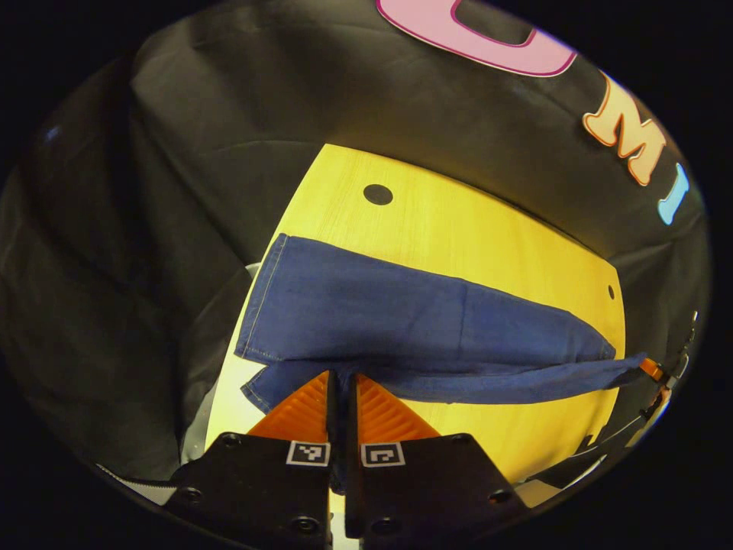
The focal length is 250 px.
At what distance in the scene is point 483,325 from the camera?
346 millimetres

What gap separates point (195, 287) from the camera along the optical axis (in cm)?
62.1

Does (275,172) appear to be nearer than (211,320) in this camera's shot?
Yes

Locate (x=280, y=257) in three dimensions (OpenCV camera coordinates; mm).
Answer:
(-116, -28, 316)

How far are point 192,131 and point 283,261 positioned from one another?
40.1 cm

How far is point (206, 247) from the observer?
0.613 m

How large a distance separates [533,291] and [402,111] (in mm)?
450

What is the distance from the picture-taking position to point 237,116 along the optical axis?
32.6 cm

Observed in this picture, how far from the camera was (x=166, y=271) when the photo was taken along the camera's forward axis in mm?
490

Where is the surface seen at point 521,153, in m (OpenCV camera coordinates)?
(0.299, -0.261, 0.340)

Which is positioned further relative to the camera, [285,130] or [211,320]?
[211,320]

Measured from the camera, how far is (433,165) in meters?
0.448

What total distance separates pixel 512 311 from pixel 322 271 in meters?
0.331

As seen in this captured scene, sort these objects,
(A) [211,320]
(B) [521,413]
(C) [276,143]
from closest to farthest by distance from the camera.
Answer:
1. (B) [521,413]
2. (C) [276,143]
3. (A) [211,320]

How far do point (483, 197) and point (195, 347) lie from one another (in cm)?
100.1

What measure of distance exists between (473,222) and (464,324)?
233 millimetres

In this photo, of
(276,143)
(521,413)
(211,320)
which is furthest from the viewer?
(211,320)

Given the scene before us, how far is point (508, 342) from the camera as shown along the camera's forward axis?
13.52 inches

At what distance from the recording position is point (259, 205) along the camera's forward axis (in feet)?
1.957

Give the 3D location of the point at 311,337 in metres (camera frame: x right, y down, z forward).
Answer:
(-0.065, 0.086, 0.281)

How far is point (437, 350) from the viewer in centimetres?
31.2

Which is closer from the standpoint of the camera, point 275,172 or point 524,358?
point 524,358

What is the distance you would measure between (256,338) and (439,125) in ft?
1.542
